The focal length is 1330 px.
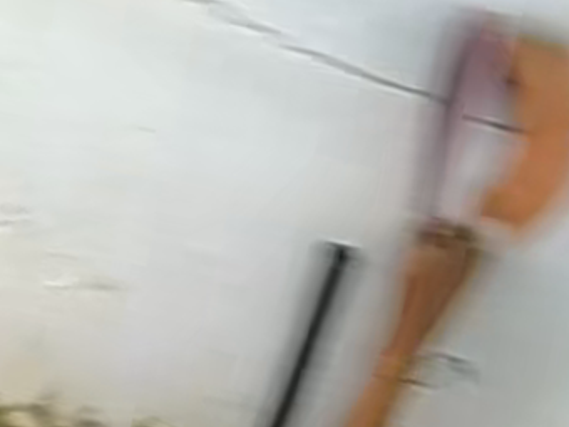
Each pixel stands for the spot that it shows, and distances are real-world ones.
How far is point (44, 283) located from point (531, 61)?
1.966 feet

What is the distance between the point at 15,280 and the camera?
4.178 feet

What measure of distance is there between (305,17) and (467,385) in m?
0.530

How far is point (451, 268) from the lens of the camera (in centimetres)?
105.7

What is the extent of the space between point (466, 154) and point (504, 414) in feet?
1.744

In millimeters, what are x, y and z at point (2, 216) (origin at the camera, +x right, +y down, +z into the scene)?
(-251, 2, 1167)

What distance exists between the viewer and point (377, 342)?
3.626 ft

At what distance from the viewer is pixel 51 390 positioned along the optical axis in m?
1.396

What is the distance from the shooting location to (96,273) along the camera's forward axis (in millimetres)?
1247

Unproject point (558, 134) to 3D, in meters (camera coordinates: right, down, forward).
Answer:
(0.171, -0.049, 0.864)

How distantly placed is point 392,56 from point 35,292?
48.8cm

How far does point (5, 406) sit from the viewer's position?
4.742 ft

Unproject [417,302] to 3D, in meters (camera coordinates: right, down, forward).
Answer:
(0.106, 0.071, 1.076)

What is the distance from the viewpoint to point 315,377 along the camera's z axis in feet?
3.800

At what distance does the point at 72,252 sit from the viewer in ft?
4.009

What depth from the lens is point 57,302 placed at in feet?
4.239
